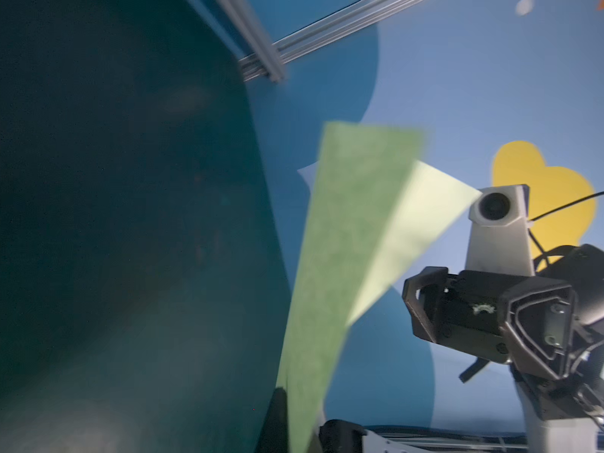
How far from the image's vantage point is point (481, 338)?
0.223 metres

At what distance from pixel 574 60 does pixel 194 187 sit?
26.83 inches

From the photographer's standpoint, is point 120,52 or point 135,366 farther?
point 120,52

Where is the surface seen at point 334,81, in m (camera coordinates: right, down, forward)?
(0.070, -0.301, 0.589)

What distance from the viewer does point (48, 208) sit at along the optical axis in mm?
173

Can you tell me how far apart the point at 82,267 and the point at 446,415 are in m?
0.749

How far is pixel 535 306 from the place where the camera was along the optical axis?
19.5cm

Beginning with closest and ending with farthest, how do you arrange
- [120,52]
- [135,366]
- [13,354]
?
[13,354] < [135,366] < [120,52]

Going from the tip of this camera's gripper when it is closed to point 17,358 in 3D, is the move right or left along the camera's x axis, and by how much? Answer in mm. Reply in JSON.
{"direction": "left", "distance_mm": 170}

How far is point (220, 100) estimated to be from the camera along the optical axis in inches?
18.14

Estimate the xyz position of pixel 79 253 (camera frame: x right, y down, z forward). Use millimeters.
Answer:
(-175, 20, 187)

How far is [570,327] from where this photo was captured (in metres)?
0.185

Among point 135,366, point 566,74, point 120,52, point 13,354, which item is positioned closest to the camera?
point 13,354

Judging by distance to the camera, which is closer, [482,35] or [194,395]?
[194,395]

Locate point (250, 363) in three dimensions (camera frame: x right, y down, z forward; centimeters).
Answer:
(-8.5, 20.9, 39.8)

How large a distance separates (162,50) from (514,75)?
0.608 metres

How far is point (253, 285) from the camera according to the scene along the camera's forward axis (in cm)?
45.5

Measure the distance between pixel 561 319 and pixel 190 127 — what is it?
0.427 meters

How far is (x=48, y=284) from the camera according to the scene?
16.4cm

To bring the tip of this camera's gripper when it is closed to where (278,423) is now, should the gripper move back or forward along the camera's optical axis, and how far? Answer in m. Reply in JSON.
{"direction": "back", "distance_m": 0.022}

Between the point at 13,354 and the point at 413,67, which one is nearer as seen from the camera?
the point at 13,354

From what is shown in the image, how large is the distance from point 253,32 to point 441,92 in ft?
1.257

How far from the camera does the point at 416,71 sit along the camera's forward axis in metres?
0.550

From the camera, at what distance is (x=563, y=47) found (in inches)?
19.39

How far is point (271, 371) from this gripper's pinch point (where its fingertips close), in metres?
0.429

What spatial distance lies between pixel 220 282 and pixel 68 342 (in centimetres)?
19.8

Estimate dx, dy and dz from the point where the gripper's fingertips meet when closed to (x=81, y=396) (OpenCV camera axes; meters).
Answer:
(-0.155, 0.060, 0.078)
